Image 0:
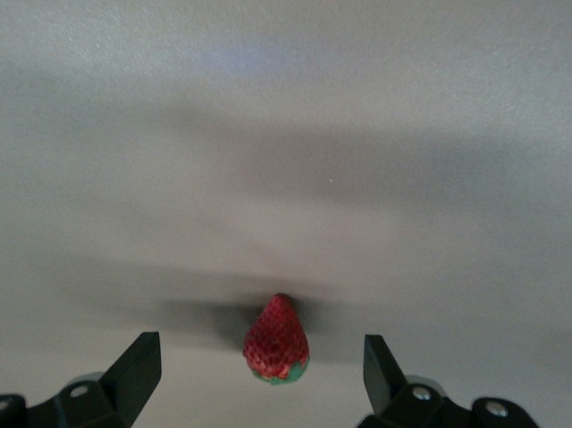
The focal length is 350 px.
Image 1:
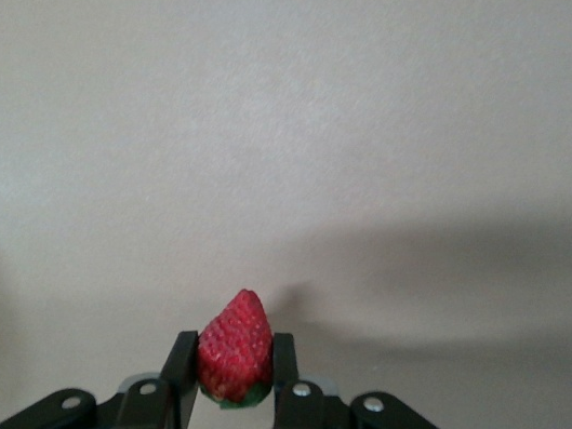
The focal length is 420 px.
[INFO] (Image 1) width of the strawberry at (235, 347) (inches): 1
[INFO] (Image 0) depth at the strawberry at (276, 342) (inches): 6
